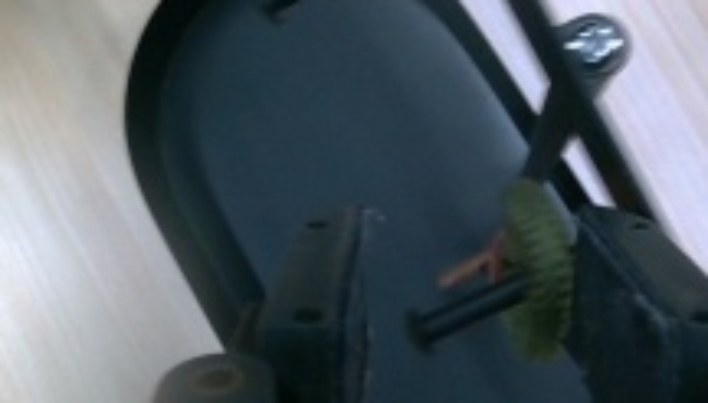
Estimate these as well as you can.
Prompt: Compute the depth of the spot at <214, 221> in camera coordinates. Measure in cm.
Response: approx. 32.2 centimeters

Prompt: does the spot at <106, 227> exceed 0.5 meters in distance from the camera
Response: no

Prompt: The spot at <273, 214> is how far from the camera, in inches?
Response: approx. 12.5 inches

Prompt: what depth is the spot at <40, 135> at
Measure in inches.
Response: approx. 13.5 inches

